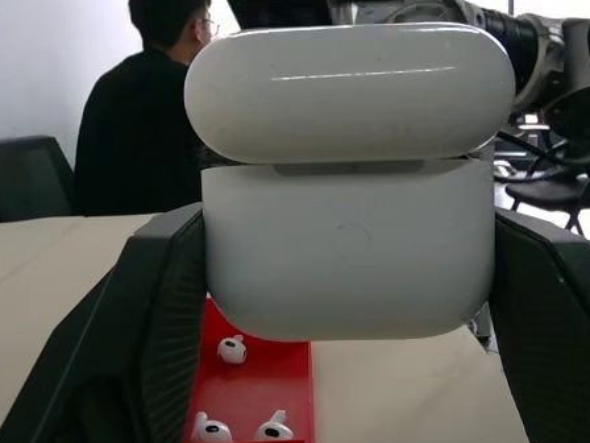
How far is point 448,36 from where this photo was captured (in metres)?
0.076

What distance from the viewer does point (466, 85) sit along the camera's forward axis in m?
0.074

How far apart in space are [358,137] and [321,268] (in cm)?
2.2

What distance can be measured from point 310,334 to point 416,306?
0.062 ft

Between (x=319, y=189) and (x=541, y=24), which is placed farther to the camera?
(x=541, y=24)

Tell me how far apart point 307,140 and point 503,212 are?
0.038 metres

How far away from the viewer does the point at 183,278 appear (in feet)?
0.264

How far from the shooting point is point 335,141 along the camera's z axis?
7.9cm

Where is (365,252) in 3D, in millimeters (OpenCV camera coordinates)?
(11, 5, 83)

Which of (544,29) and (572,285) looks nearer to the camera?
(572,285)

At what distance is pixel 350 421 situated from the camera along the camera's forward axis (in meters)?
0.285

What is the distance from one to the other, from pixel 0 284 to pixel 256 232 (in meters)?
0.544

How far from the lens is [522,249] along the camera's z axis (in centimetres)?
8.0

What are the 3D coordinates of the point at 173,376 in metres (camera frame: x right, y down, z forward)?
(-0.017, 0.021, 0.073)

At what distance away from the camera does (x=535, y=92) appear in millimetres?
333

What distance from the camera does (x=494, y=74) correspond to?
0.247 ft

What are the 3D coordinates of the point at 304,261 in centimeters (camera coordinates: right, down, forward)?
(0.2, 0.6, 8.4)

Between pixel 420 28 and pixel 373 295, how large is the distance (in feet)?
0.140

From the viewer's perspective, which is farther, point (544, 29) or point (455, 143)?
point (544, 29)

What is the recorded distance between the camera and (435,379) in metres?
0.318
